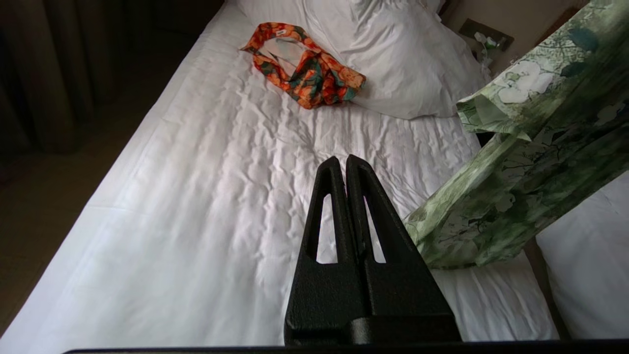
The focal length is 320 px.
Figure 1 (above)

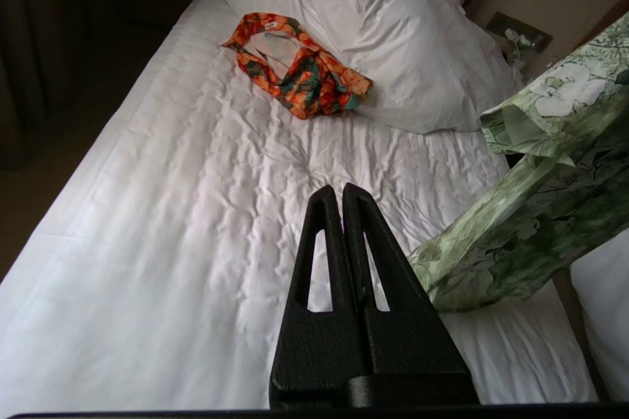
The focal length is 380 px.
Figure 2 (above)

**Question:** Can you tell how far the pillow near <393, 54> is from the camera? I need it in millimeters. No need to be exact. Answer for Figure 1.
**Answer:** It's about 1102 mm away.

